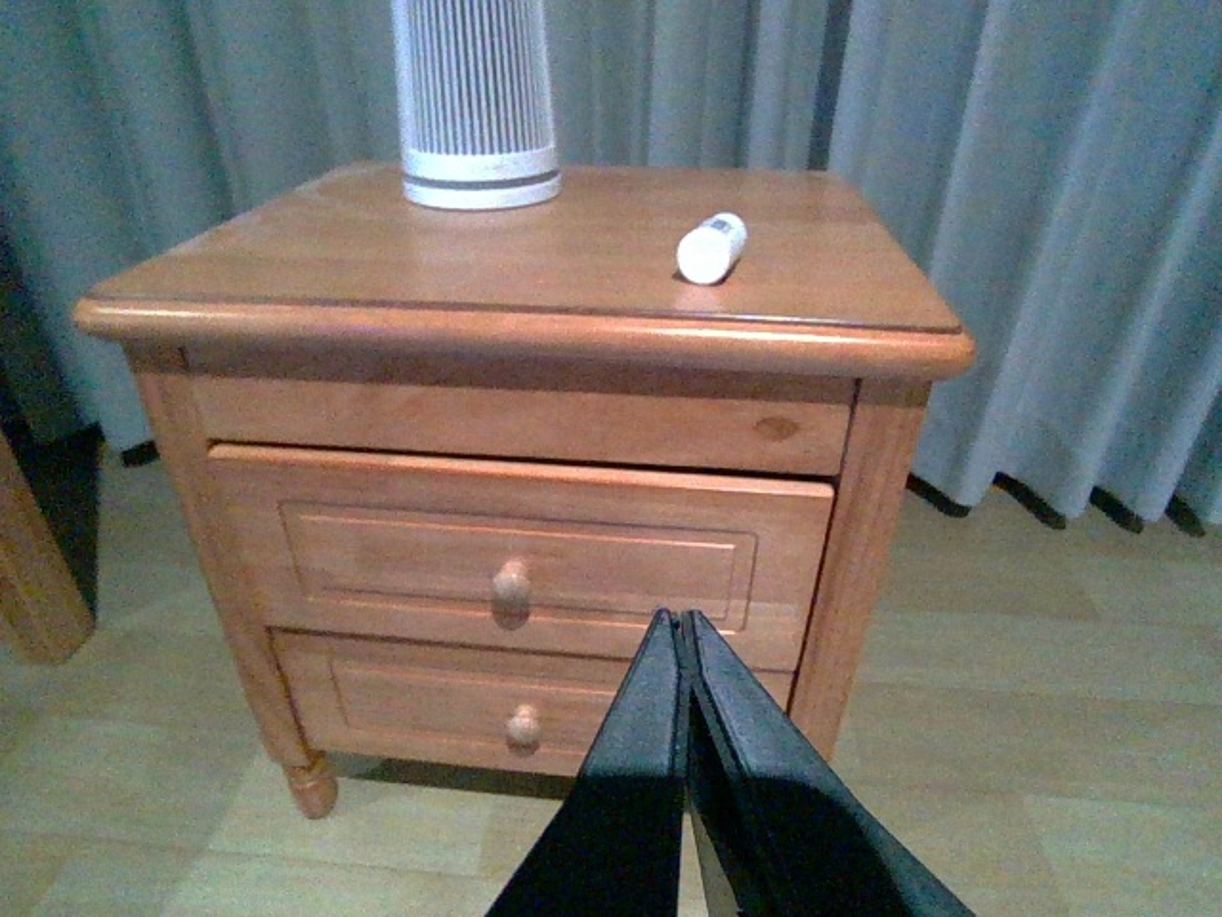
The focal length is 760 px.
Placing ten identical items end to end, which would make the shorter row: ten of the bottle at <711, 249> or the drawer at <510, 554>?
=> the bottle
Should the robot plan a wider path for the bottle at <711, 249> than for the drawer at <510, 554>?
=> no
